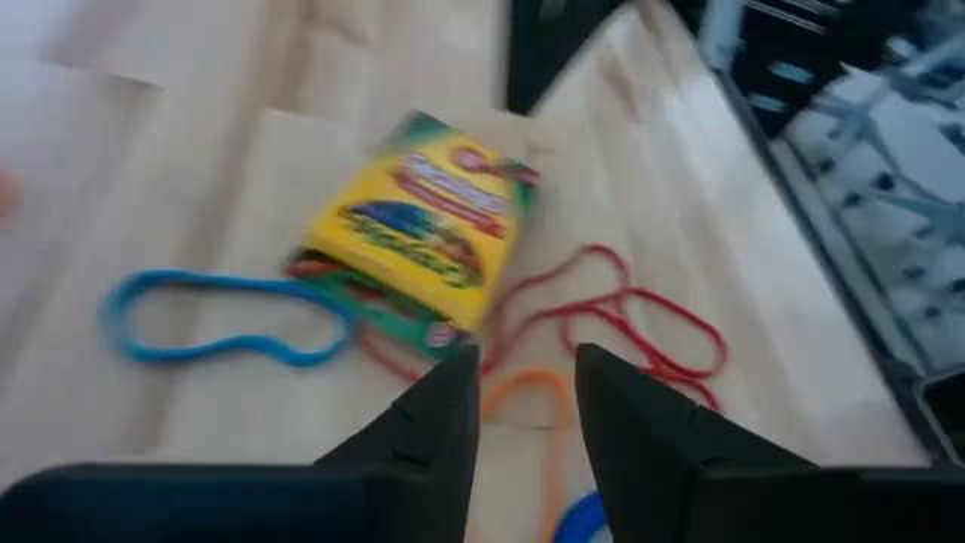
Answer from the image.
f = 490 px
**Tell me how wide the yellow-and-green crayon box is. I need it in mm.**
70

**camera to the yellow-and-green crayon box distance pls
I need it in mm.**
194

